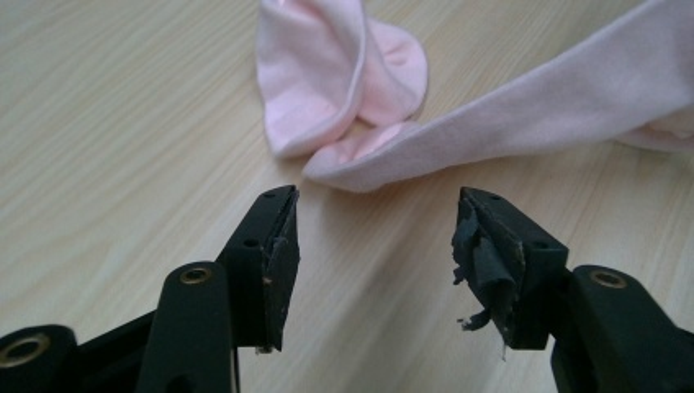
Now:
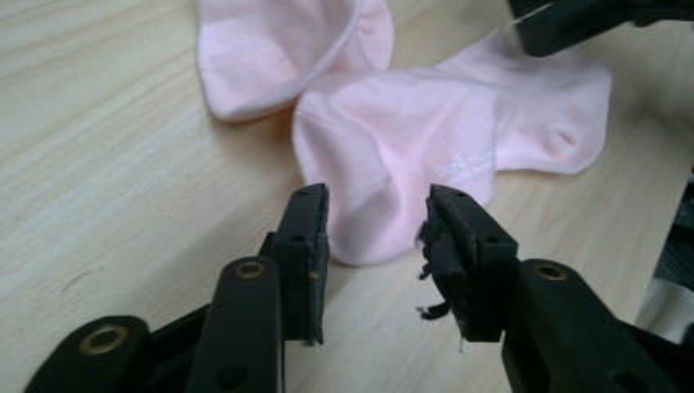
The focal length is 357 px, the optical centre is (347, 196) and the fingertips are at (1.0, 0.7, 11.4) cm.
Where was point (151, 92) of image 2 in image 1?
[237, 160]
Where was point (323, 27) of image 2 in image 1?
[349, 69]
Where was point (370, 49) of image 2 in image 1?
[404, 77]
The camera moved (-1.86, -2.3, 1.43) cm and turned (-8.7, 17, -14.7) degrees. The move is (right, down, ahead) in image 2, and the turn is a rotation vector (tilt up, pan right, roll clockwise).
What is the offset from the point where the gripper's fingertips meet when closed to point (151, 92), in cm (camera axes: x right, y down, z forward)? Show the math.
Same point in image 1: (237, 160)
Lens distortion: small
Corrected for the turn = (237, 160) rotated by (8.7, -17, 14.7) degrees = (123, 47)
Shift in y = 47 - 92 = -45 px
Pixels from centre = 47 - 196 = -149 px
Depth = (focal length * move down - pixels from centre * move ahead) / shift = (357 * (-2.3) - (-149) * 1.43) / (-45) = (-821.1 - (-213.07)) / (-45) = -608.03 / (-45) = 13.5 cm
Right of the camera = (x - centre x) * depth / focal length = (151 - 347) * 13.5 / 357 = -7.4 cm
Down from the camera = (y - centre y) * depth / focal length = (92 - 196) * 13.5 / 357 = -3.9 cm
Offset = (right, down, depth) - fingertips = (-7.4, -3.9, 13.5) - (1.0, 0.7, 11.4) = (-8.4, -4.6, 2.1) cm
If I closed now, would that point be between the fingertips? no
